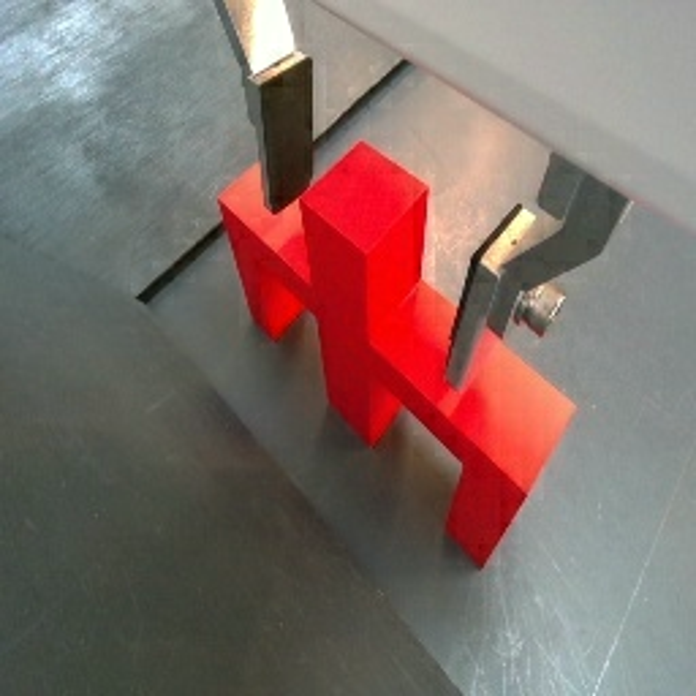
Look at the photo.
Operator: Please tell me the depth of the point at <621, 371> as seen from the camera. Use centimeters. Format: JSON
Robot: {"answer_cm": 21.6}
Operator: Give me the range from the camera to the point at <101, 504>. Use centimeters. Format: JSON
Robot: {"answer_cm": 13.1}
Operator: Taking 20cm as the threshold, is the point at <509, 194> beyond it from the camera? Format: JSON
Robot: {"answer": true}
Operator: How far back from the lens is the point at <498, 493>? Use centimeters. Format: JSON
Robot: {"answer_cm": 13.7}
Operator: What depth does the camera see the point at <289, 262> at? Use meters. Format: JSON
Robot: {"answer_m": 0.172}
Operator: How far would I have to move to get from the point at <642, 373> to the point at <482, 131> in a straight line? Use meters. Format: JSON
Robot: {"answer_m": 0.167}
